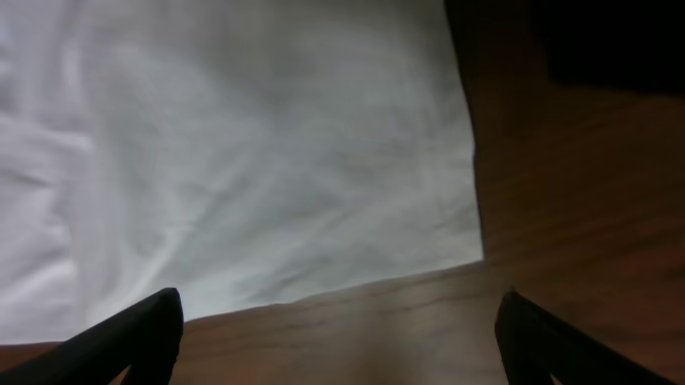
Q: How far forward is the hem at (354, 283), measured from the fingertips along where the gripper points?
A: Measured along the approach axis, the fingertips are short of the hem at (354, 283) by 2.7 in.
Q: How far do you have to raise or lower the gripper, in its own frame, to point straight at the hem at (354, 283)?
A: The TCP, moving up or down in the gripper's own frame to center on the hem at (354, 283), needs to go 1.8 in down.
